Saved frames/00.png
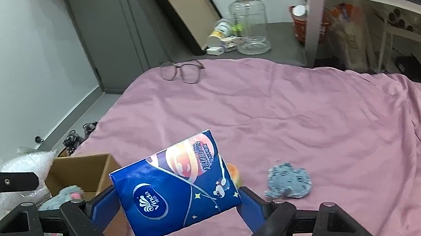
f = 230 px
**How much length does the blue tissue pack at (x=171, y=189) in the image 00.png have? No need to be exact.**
Approx. 6cm.

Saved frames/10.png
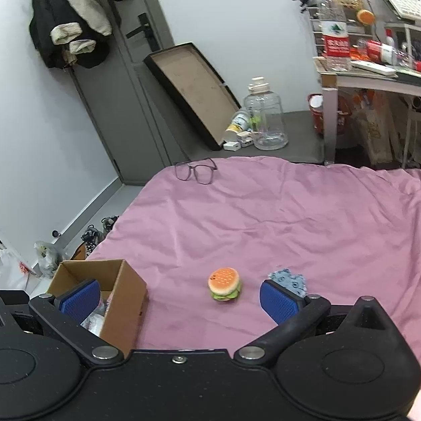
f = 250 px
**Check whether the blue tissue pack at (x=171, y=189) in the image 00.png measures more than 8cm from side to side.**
No.

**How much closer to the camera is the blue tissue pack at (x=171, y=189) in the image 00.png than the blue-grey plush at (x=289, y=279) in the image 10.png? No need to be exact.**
22cm.

